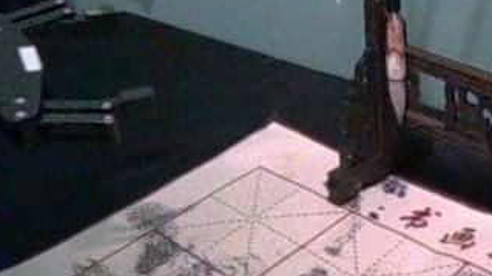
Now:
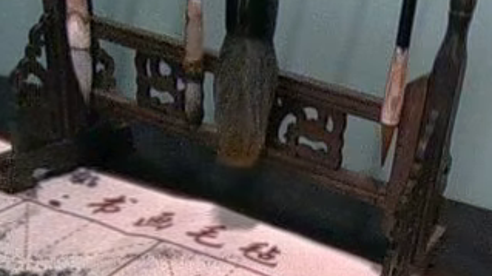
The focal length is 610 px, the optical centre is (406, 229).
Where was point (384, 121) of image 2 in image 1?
out of view
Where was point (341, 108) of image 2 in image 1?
out of view
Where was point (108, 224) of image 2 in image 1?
[419, 240]
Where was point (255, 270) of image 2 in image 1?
out of view
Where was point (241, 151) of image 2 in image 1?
out of view
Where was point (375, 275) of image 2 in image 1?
out of view
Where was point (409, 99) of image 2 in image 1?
out of view
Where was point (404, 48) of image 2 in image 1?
out of view
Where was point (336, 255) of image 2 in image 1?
out of view
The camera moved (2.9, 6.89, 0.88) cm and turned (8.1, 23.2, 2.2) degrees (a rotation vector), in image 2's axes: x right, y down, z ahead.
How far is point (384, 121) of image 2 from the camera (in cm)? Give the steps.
Same point in image 1: out of view, so can't triangulate
Estimated depth ≈ 30.1 cm
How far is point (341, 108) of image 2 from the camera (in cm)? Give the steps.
Same point in image 1: out of view, so can't triangulate
Estimated depth ≈ 32.0 cm
